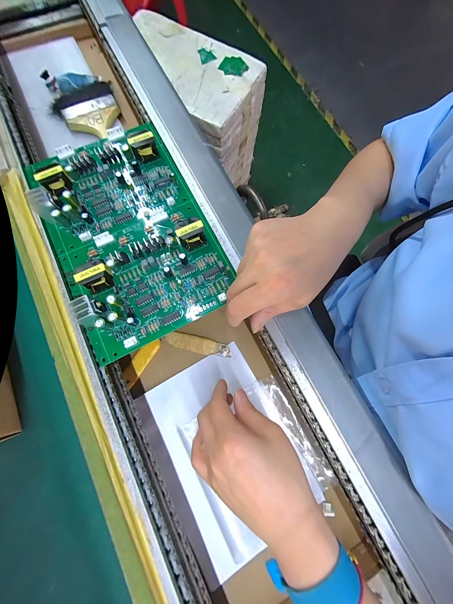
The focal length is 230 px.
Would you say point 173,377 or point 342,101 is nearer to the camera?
point 173,377

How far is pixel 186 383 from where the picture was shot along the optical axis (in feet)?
1.023

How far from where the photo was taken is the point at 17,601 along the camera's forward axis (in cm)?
17.3

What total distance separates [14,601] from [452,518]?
325 millimetres

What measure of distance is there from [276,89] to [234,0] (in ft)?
3.212

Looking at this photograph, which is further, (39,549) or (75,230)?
(75,230)

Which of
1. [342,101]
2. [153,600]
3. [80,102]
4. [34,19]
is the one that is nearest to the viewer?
[153,600]

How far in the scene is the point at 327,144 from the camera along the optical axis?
1.283m

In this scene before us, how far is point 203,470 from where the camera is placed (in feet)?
0.683

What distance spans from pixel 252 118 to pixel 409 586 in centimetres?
103.2

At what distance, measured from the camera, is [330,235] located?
0.186 m

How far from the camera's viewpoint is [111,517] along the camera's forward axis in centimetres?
18.2

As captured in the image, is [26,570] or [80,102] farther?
[80,102]

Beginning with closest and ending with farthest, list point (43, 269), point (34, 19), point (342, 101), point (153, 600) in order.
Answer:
1. point (153, 600)
2. point (43, 269)
3. point (34, 19)
4. point (342, 101)

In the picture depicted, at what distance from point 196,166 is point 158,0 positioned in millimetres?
1423

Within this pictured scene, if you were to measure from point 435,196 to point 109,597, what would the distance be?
1.355ft

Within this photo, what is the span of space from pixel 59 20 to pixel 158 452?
80.2 centimetres

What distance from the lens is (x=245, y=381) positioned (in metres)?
0.317

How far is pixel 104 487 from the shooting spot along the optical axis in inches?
7.33

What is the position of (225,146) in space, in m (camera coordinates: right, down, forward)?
(-0.004, -0.477, 0.693)

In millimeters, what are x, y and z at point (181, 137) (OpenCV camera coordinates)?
(-55, -201, 277)

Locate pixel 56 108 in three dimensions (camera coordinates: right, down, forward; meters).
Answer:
(-0.298, -0.340, 0.397)

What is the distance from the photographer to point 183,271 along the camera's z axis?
0.807 feet
